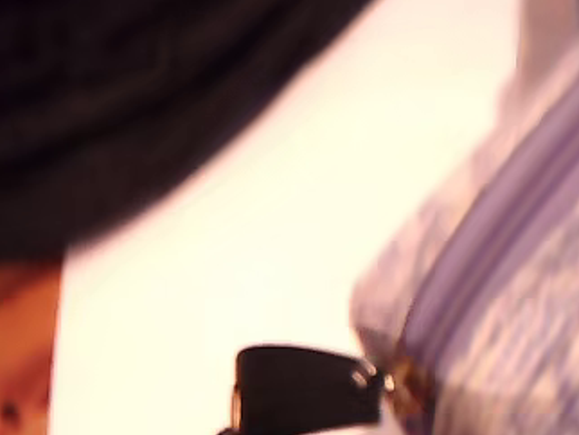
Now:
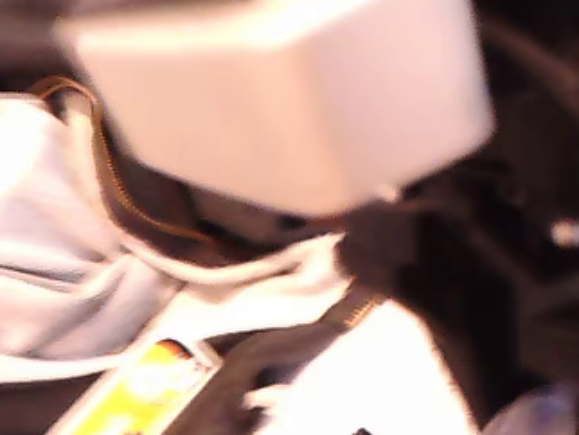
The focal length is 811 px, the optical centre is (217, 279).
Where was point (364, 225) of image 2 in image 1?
out of view
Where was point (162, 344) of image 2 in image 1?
out of view
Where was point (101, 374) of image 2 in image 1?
out of view
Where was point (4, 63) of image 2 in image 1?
out of view
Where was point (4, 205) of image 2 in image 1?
out of view
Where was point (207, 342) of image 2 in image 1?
out of view
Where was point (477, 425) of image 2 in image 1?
out of view
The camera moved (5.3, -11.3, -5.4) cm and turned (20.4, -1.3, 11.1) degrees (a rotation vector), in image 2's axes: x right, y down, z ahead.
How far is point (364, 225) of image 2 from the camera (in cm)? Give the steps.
In image 1: out of view, so can't triangulate
Estimated depth ≈ 18.7 cm
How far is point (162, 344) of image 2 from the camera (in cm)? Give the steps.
In image 1: out of view, so can't triangulate
Estimated depth ≈ 40.2 cm
